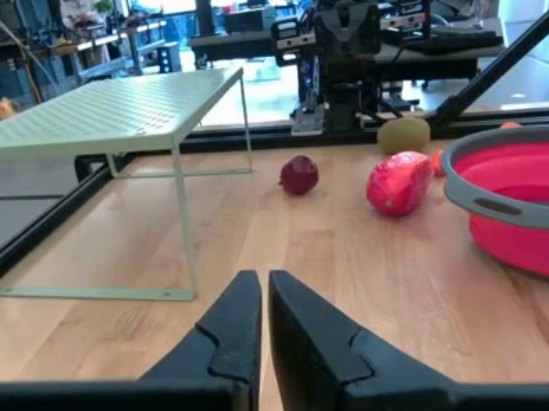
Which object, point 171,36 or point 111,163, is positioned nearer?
point 111,163

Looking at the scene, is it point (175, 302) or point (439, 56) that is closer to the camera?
point (175, 302)

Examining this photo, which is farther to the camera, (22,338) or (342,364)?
(22,338)

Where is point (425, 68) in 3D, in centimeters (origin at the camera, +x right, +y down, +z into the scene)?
(33.6, -30.9, 106.2)

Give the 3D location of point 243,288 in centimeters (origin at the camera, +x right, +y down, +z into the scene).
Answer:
(-0.7, 1.7, 9.4)

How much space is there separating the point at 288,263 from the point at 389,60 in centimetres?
76.4

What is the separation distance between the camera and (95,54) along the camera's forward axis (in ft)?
12.384

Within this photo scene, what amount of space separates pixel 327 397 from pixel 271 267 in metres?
0.366

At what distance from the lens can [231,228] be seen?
0.508 metres

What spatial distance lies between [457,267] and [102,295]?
0.319 metres

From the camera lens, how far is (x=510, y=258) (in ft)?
1.261

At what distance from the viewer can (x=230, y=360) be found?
0.064 m

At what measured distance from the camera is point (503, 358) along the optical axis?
0.311m

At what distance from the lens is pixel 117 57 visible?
387.1 centimetres

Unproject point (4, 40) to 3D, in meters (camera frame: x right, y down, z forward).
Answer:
(-2.170, -1.332, 3.369)

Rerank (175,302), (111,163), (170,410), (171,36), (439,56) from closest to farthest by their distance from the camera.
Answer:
(170,410)
(175,302)
(111,163)
(439,56)
(171,36)

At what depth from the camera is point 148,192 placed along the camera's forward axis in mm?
625

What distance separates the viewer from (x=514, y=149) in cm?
48.4

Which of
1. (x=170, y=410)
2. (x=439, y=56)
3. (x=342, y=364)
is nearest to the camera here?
(x=170, y=410)

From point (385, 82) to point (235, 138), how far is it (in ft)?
1.616

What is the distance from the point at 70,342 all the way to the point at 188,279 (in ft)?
0.391

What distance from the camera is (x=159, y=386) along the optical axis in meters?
0.035

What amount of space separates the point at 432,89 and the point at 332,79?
41.9 centimetres
